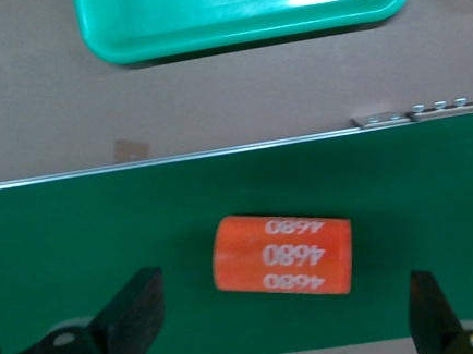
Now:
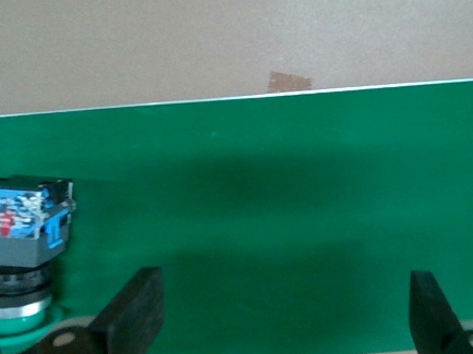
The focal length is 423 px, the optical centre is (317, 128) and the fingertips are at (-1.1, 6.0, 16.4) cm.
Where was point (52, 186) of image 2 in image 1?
out of view
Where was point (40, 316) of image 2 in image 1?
out of view
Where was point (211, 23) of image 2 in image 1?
[55, 106]
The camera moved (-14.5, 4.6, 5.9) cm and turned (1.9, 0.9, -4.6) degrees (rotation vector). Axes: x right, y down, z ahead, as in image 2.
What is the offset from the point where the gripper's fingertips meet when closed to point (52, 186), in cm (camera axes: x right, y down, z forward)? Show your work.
Match in image 1: out of view, so can't triangulate
Depth by eye ≈ 21.1 cm
Right of the camera ≈ -13.4 cm
Down from the camera ≈ 3.0 cm
Offset = (right, down, depth) − fingertips = (-13.4, 3.0, 21.1) − (-1.1, 6.0, 16.4) = (-12.3, -3.0, 4.7) cm
Between the fingers? no
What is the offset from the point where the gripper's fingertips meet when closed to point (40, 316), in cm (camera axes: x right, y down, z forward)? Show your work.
Match in image 1: out of view, so can't triangulate
Depth by eye ≈ 21.7 cm
Right of the camera ≈ -14.4 cm
Down from the camera ≈ 9.8 cm
Offset = (right, down, depth) − fingertips = (-14.4, 9.8, 21.7) − (-1.1, 6.0, 16.4) = (-13.3, 3.8, 5.3) cm
Between the fingers? no
